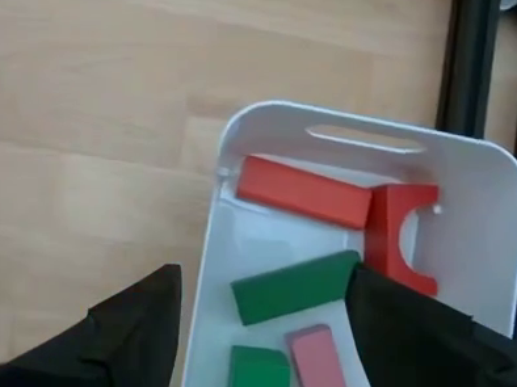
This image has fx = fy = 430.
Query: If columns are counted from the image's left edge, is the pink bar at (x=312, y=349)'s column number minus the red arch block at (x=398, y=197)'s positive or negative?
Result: Negative.
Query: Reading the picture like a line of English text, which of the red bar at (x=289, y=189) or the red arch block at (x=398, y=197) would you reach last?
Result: The red arch block.
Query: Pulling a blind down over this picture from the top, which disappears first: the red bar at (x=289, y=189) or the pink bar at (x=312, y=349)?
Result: The red bar.
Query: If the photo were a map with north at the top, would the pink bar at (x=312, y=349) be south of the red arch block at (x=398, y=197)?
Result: Yes.
